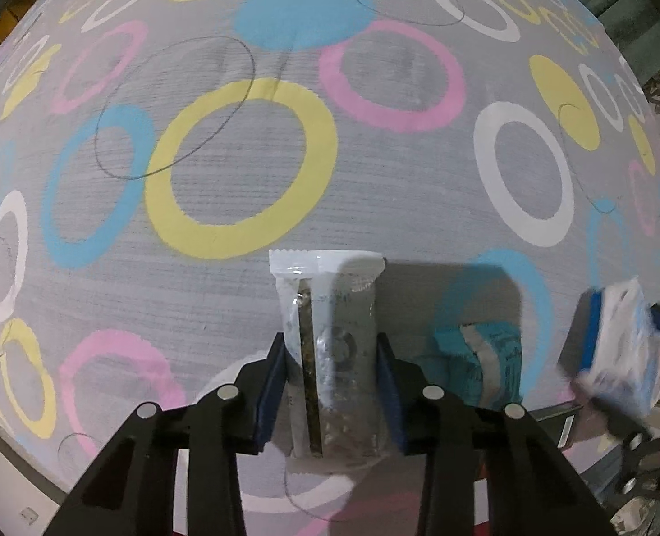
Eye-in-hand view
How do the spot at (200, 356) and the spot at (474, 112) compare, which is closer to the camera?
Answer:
the spot at (200, 356)
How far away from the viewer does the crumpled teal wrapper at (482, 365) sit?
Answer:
10.4 centimetres
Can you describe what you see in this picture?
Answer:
A black two-fingered gripper is positioned around a white and clear packet on a grey surface printed with colourful rings and ovals, with a teal packet and other items to the right.
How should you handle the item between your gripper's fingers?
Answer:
Gently, without squeezing too hard
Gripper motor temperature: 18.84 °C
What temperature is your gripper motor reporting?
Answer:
18.84 °C
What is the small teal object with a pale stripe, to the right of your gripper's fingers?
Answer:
A small teal packet or wrapper
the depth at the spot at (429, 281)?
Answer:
13.0 centimetres
